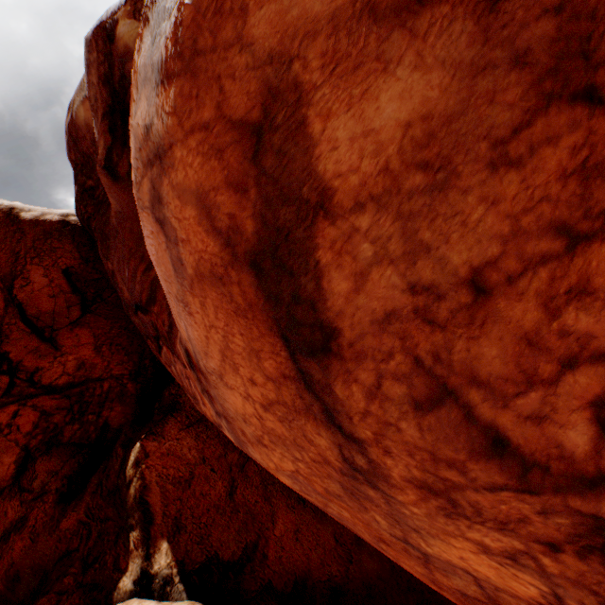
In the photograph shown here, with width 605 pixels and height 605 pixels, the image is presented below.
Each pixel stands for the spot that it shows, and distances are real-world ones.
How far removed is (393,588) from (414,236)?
367 inches

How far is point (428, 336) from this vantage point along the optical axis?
2.10m

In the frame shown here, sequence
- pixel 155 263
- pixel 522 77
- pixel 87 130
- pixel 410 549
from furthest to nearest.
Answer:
pixel 87 130 > pixel 155 263 > pixel 410 549 > pixel 522 77

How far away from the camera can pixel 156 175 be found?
10.7ft

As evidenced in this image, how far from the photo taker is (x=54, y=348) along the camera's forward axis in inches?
444

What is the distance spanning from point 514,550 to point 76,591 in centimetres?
1039

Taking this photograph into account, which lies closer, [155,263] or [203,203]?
[203,203]

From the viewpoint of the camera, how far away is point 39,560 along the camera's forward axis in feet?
26.8

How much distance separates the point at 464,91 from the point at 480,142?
0.52 meters

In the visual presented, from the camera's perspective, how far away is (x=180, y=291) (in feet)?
12.1

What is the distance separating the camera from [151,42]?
324 cm

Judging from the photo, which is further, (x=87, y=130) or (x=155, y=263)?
(x=87, y=130)

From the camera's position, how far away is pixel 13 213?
11.8m

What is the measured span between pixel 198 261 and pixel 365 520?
3506 millimetres

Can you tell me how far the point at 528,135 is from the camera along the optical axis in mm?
2014

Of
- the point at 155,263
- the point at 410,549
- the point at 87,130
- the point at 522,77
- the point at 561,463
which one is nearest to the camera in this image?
the point at 561,463

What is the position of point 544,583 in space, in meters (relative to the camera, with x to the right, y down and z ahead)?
(1.68, 1.95, 2.10)

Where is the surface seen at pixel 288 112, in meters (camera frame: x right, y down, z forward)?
(-0.11, -1.52, 2.41)

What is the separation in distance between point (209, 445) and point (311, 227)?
9026 millimetres

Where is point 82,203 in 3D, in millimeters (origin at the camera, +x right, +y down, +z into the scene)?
(-8293, -3727, 11414)

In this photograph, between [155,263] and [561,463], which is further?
[155,263]

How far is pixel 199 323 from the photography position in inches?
140

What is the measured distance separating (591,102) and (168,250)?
3.80 meters
